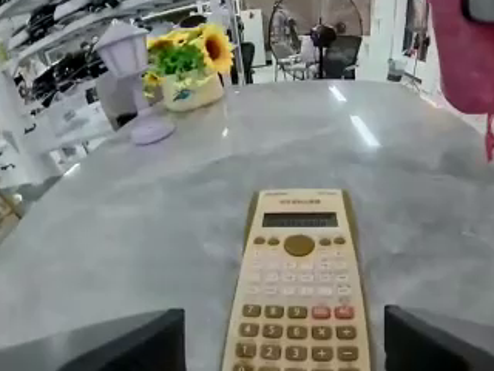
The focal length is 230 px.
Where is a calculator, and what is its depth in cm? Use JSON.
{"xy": [301, 297], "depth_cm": 12.6}
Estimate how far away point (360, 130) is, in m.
0.32
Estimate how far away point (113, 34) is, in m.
0.24
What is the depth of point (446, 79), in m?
0.16
